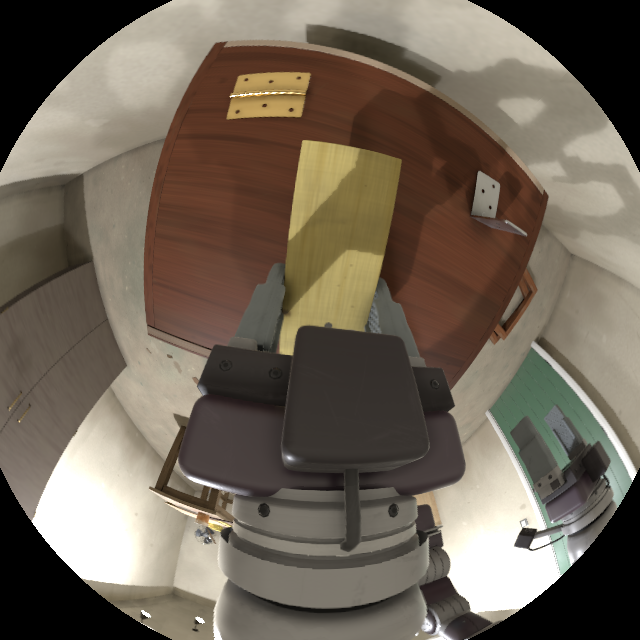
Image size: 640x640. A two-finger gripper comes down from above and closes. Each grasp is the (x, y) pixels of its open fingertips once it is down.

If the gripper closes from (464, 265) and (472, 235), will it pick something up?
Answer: No

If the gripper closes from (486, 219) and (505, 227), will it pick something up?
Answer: No

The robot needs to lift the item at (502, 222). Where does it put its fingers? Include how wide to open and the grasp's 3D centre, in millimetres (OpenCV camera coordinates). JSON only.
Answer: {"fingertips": [[494, 235], [500, 213]], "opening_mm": 27, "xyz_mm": [185, -100, 151]}

